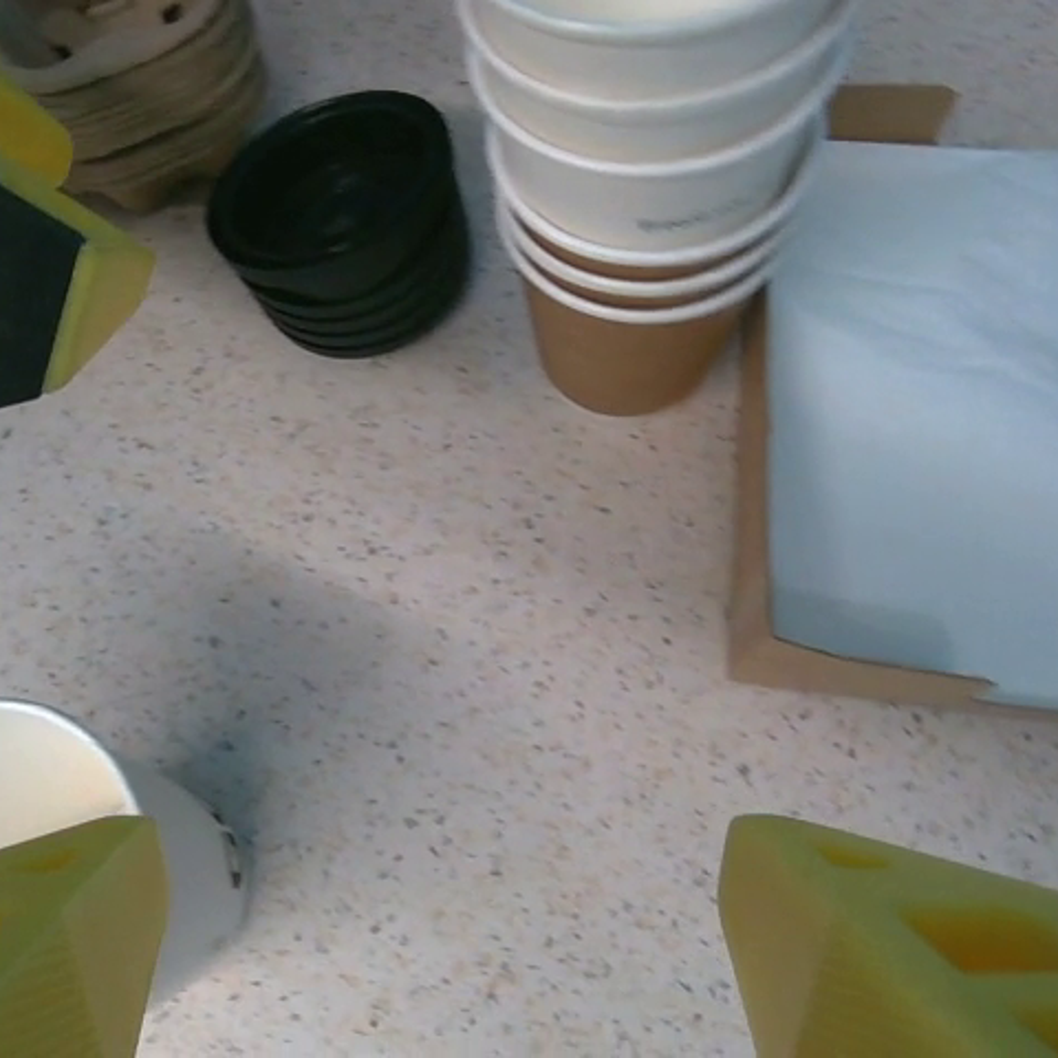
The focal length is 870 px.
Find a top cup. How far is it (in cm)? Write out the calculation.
Pixel: (613, 49)
Endpoints: (494, 50), (790, 50)
Apparent span = 790 - 494 = 296 px
True span ≈ 6.1 cm
Distance = focal length × true span / apparent span = 870 × 6.1 / 296 = 17.9 cm
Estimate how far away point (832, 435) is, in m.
0.286
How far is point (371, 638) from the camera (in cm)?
31.2
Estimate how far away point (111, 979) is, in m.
0.079
